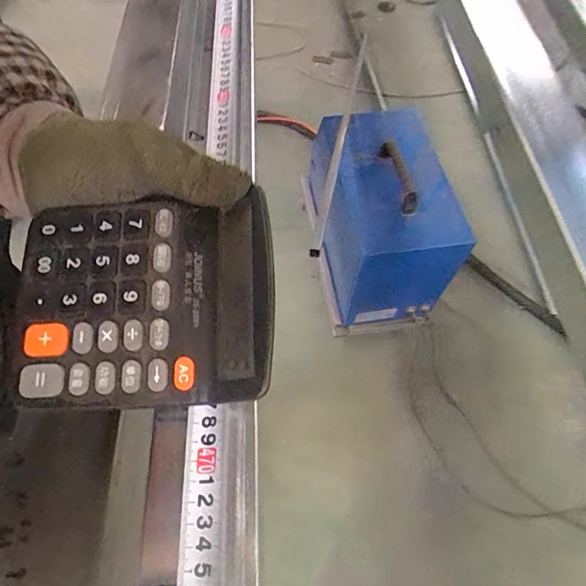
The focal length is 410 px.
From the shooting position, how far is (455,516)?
37.40 inches

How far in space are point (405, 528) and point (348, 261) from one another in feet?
2.139

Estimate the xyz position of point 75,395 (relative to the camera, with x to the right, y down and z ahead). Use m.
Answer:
(-0.114, 0.054, 0.213)

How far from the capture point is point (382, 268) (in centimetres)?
97.6

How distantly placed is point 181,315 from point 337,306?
91.4 cm

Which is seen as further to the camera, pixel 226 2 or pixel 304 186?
pixel 304 186

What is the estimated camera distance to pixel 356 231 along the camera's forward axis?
3.355 ft

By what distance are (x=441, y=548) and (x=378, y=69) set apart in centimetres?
215.3

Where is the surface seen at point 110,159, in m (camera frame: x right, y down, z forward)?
(-0.093, -0.068, 0.208)

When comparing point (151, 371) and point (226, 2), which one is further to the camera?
point (226, 2)

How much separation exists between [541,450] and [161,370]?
3.830 feet

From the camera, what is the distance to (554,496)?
100.9 cm

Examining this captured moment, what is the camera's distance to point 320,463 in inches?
40.11

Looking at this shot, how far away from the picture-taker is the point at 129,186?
0.727ft

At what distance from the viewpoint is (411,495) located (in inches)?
38.66

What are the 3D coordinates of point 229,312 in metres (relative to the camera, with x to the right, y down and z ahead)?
(-0.034, 0.010, 0.216)

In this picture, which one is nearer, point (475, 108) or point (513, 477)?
point (513, 477)

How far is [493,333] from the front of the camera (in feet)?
3.914

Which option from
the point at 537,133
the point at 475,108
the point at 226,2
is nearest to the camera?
the point at 226,2

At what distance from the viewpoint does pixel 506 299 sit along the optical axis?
123.5 centimetres

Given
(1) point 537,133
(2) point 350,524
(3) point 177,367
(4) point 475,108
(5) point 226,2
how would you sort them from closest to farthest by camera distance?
1. (3) point 177,367
2. (5) point 226,2
3. (2) point 350,524
4. (1) point 537,133
5. (4) point 475,108

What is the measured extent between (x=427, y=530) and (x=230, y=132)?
0.980m

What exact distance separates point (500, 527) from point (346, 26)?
1924mm
